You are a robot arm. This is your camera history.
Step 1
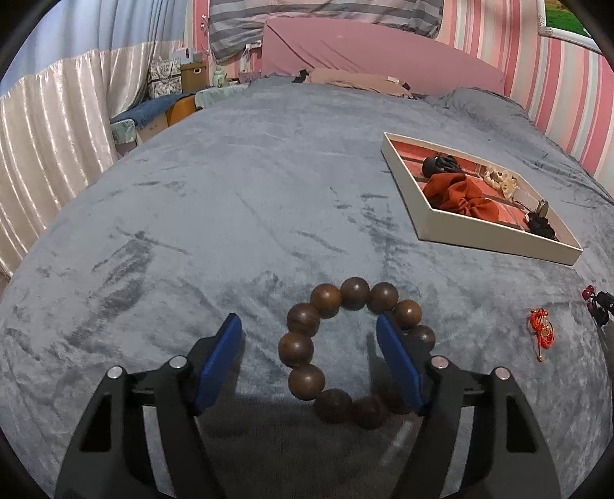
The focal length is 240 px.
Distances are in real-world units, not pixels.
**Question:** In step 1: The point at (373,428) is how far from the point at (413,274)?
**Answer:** roughly 11.9 centimeters

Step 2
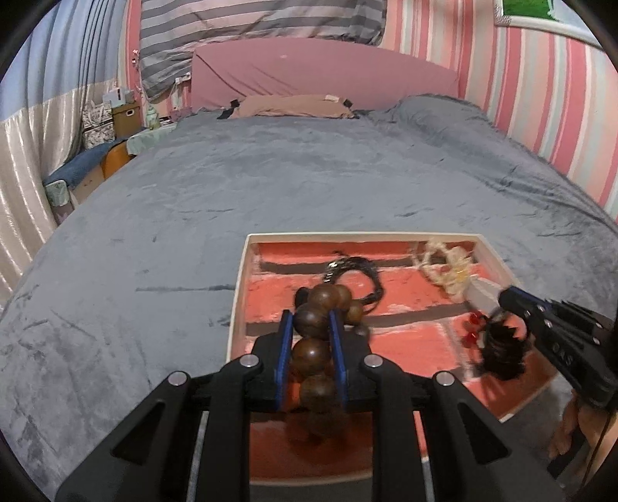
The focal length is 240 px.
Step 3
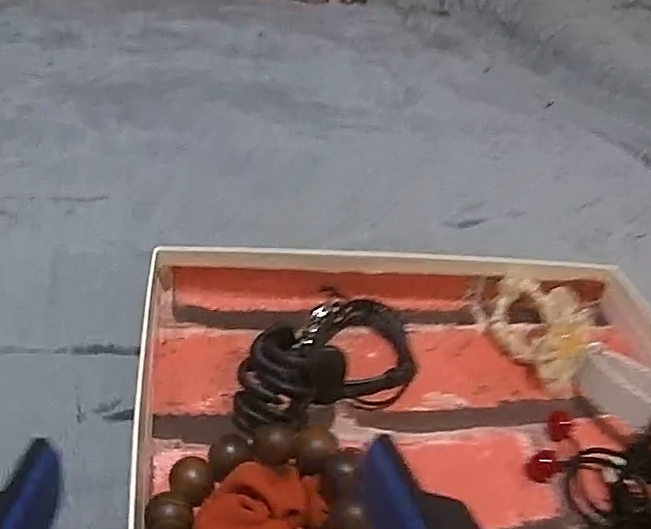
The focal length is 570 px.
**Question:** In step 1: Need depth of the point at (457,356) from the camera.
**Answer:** roughly 12.4 centimeters

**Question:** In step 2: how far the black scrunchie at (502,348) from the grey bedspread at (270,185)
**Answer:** roughly 44.1 centimeters

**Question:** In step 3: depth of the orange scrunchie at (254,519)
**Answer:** roughly 18.7 centimeters

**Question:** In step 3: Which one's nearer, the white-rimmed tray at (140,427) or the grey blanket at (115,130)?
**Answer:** the white-rimmed tray

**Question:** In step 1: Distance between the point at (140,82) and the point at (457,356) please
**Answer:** roughly 205.5 centimeters

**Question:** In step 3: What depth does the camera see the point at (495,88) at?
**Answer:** roughly 86.9 centimeters

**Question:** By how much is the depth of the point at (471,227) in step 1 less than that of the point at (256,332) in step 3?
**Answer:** 13.4 centimeters

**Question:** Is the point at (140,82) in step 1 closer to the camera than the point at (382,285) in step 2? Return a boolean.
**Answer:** false

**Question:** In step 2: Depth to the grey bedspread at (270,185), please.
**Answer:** roughly 43.4 centimeters

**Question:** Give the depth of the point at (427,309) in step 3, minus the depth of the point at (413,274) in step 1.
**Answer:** 19.2 centimeters

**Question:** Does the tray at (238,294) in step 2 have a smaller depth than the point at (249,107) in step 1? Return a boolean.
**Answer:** true

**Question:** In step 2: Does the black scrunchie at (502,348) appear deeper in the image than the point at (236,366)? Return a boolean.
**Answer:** true

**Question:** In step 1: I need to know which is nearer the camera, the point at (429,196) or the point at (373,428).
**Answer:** the point at (373,428)

